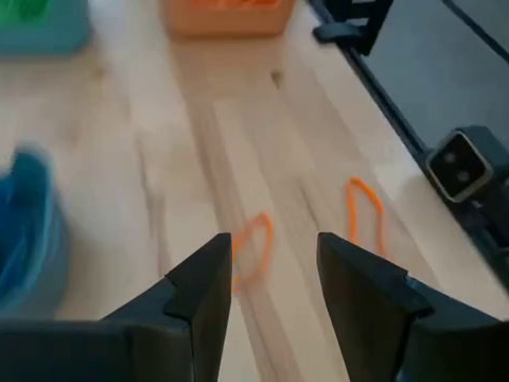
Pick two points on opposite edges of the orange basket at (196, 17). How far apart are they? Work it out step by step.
Actual size ≈ 13.2 cm
Opposite edges: (164, 18), (288, 18)
Size in pixels = 288 - 164 = 124 px
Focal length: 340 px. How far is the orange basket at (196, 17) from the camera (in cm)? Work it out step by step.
Distance = focal length * actual size / size in pixels = 340 * 13.2 / 124 = 36.2 cm
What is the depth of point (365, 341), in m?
0.075
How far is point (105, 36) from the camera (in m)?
0.367
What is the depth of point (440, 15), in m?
2.096
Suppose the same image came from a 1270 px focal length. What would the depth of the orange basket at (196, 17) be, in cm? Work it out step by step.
Distance = focal length * actual size / size in pixels = 1270 * 13.2 / 124 = 135.2 cm
